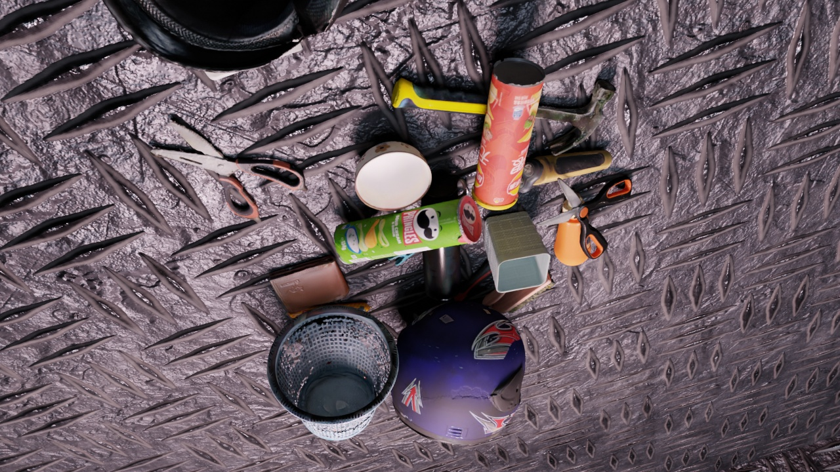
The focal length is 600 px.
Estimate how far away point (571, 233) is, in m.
1.049
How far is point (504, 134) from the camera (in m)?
0.808
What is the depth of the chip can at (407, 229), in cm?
93.6
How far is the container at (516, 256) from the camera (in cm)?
105.1
